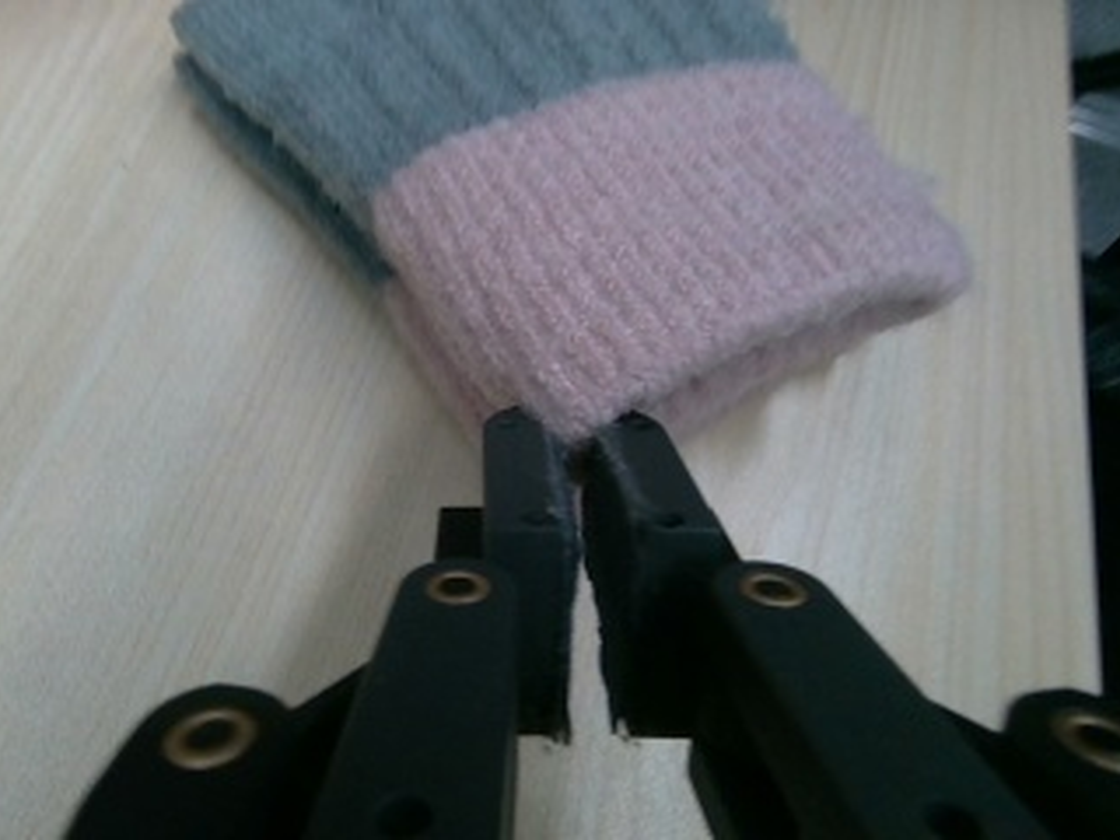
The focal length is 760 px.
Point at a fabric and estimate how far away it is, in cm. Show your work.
Location: (628, 218)
Edges: (306, 218), (939, 218)
Size in the image = 939 - 306 = 633 px
Actual size: about 10.5 cm
Distance from the camera = focal length * actual size / size in the image = 760 * 10.5 / 633 = 12.6 cm
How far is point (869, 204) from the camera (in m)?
0.108
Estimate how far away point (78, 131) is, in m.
0.146
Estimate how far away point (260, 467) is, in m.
0.127
